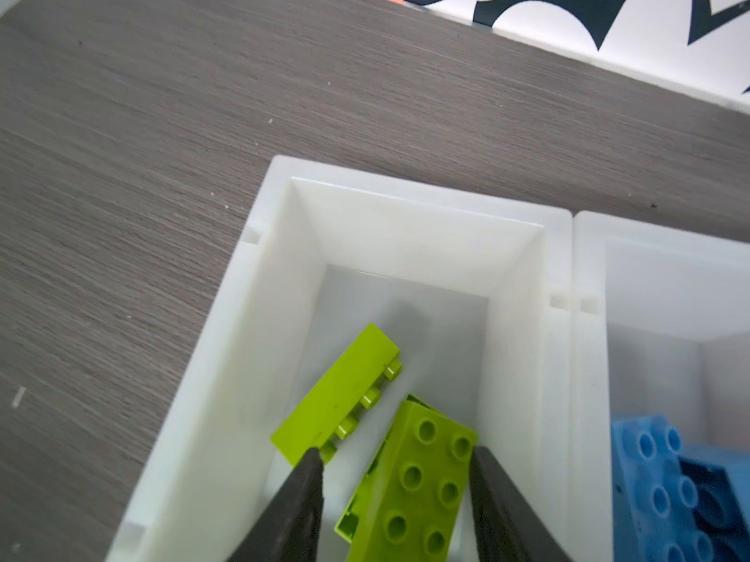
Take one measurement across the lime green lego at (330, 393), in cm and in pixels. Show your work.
Physical size ≈ 2.2 cm
Edge pixels: (317, 382), (356, 414)
Size in the image = sqrt((356 - 317)^2 + (414 - 382)^2) = 50 px
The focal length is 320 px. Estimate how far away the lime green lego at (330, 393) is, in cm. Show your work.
Depth = focal length * physical size / size in the image = 320 * 2.2 / 50 = 14.1 cm
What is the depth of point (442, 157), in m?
0.232
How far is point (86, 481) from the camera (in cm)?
15.9
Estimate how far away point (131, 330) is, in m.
0.185
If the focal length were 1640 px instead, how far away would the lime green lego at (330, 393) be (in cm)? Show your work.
Depth = focal length * physical size / size in the image = 1640 * 2.2 / 50 = 72.2 cm
